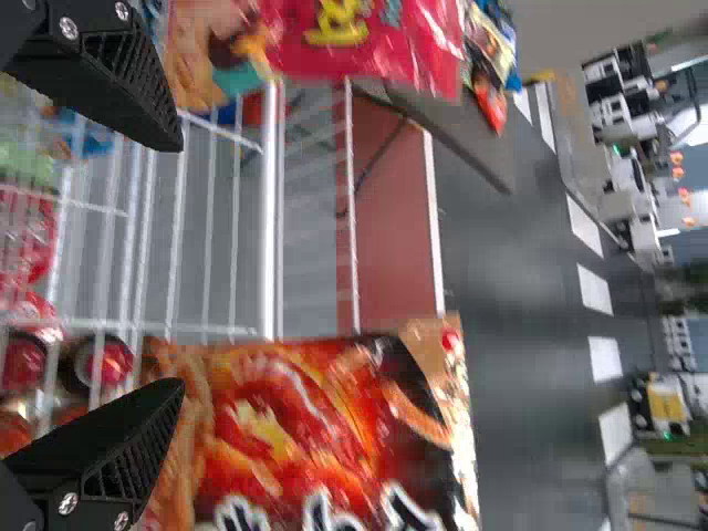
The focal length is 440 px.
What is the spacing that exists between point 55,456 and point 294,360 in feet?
0.47

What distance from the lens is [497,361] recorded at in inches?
123.20

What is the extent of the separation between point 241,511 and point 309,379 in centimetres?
7.2

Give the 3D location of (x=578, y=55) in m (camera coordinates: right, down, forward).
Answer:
(1.038, -0.985, 2.047)

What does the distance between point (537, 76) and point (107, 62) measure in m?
2.45

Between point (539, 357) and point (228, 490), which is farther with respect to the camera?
point (539, 357)

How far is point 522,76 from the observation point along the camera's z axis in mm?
2203

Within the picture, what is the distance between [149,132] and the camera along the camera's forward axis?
143mm

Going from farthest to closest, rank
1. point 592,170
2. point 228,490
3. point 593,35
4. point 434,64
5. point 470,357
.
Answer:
point 592,170, point 470,357, point 593,35, point 434,64, point 228,490

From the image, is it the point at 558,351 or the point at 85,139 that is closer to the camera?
the point at 85,139

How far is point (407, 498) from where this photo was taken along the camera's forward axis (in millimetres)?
223

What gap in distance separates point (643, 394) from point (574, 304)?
290.0 centimetres

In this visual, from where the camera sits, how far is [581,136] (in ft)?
19.49

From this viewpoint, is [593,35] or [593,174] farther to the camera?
[593,174]

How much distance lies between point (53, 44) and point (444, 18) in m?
0.25

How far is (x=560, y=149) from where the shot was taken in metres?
5.60

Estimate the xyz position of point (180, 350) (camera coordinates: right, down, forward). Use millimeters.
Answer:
(-110, 54, 269)

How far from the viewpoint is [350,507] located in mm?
218

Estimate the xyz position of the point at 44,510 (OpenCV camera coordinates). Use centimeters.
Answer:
(-7.0, 5.6, 9.7)

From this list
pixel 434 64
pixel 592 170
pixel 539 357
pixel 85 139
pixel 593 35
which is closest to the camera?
pixel 434 64

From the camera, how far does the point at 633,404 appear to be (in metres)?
6.52

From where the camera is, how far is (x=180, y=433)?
0.24 m

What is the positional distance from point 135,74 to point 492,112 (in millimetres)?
1428
